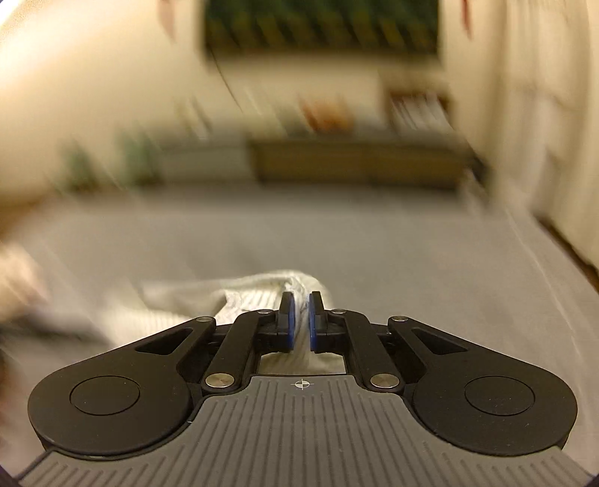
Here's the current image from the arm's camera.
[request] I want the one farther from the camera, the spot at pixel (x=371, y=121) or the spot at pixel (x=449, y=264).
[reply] spot at pixel (x=371, y=121)
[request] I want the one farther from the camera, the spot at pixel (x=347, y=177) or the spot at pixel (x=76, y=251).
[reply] spot at pixel (x=347, y=177)
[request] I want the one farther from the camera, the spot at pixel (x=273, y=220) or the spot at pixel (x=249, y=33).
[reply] spot at pixel (x=249, y=33)
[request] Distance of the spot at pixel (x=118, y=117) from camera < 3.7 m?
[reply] Yes
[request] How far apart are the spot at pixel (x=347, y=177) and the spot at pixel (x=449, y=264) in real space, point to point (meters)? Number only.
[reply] 1.02
